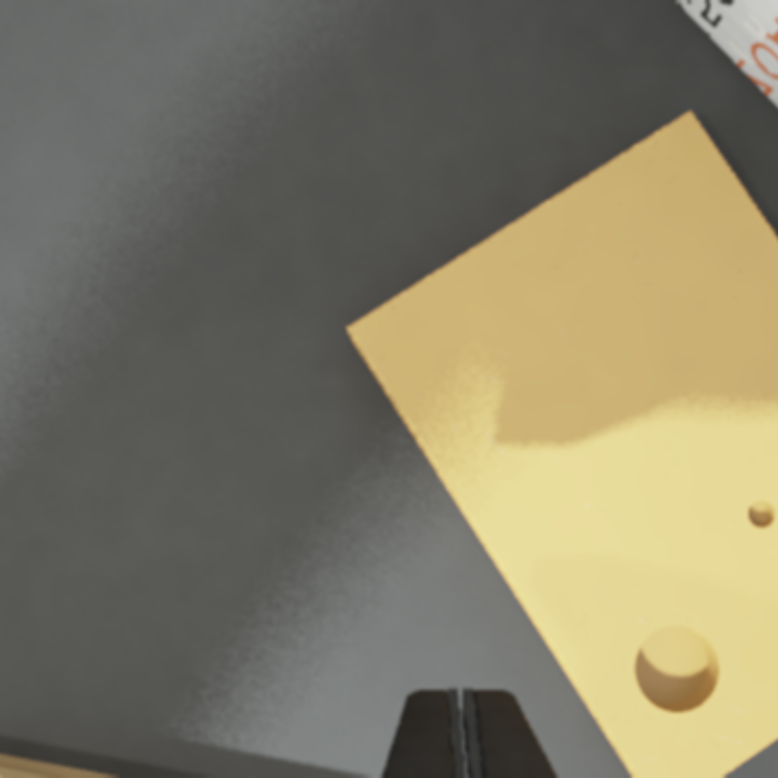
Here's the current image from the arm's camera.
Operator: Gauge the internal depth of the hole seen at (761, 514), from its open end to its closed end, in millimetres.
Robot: Around 4 millimetres
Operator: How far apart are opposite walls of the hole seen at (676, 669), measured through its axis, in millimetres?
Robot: Around 18 millimetres
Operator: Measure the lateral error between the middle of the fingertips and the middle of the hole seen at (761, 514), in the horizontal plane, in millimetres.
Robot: Around 73 millimetres
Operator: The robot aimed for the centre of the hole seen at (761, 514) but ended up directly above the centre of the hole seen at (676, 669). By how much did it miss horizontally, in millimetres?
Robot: Around 37 millimetres
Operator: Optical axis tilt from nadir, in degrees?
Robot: Around 5 degrees
